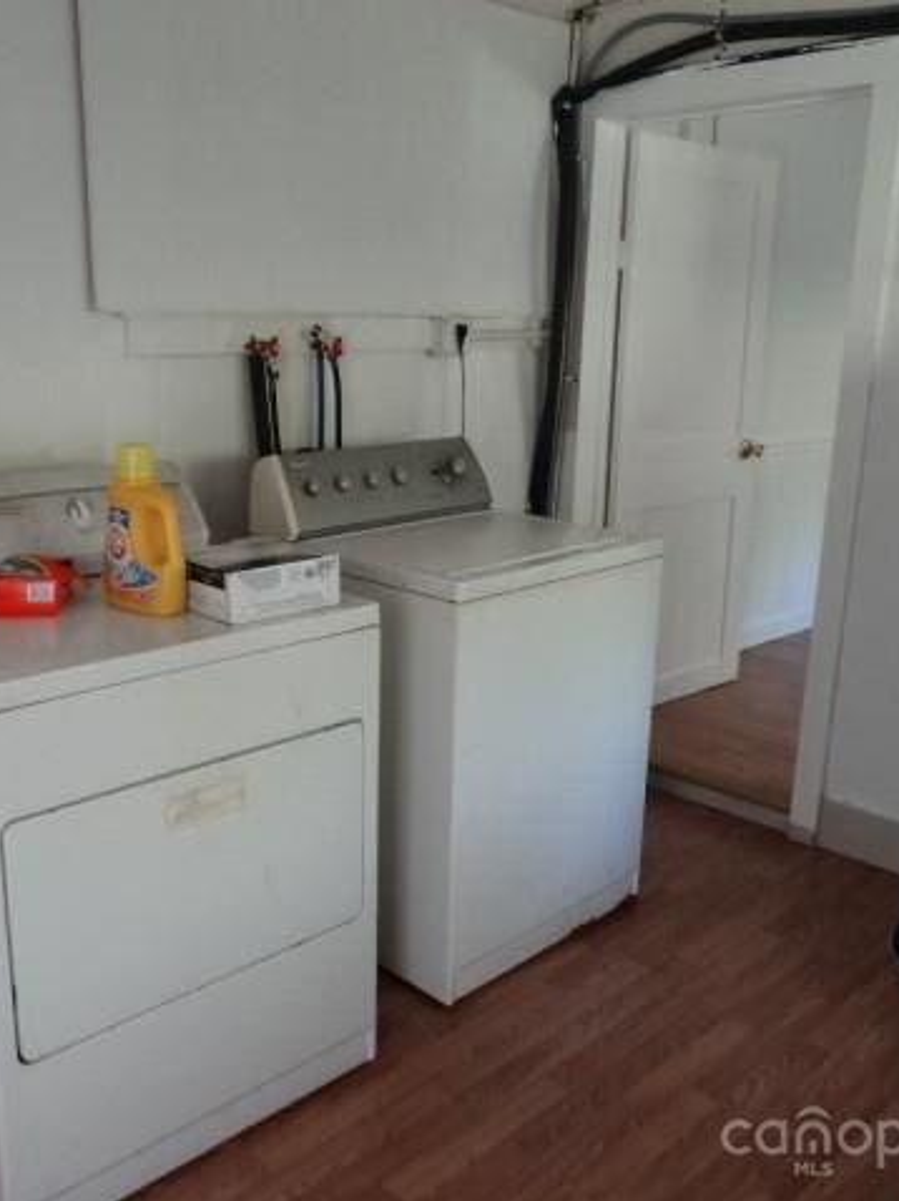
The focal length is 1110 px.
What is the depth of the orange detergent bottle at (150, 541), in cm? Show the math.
Edge pixels: (145, 444), (145, 615)
Real size ≈ 27.5 cm
Apparent size = 615 − 444 = 171 px
Distance from the camera = focal length × real size ÷ apparent size = 1110 × 27.5 ÷ 171 = 178.5 cm
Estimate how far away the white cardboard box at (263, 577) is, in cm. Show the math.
Edge pixels: (188, 590), (340, 568)
Real size ≈ 24.9 cm
Apparent size = √((340 − 188)² + (590 − 568)²) = 154 px
Distance from the camera = focal length × real size ÷ apparent size = 1110 × 24.9 ÷ 154 = 179.5 cm
